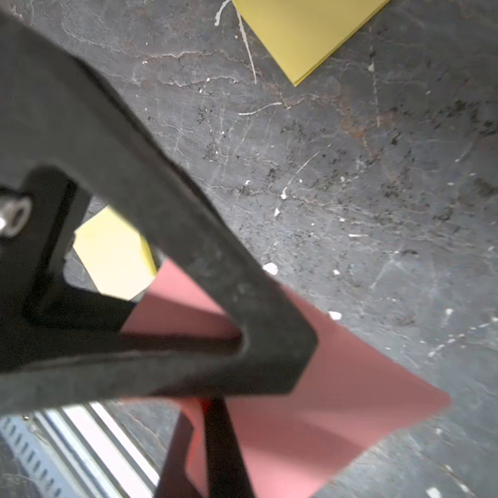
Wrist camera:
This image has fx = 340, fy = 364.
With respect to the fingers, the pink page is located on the right.
